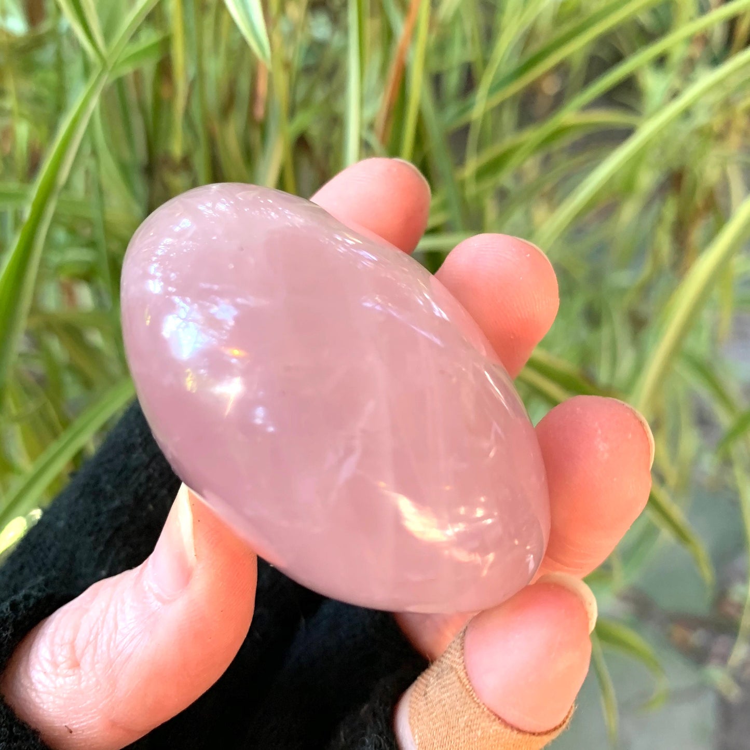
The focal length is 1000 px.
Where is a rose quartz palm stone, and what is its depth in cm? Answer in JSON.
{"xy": [332, 403], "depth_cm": 12.5}
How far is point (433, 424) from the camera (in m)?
0.13
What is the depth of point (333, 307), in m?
0.13
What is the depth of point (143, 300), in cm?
13.1
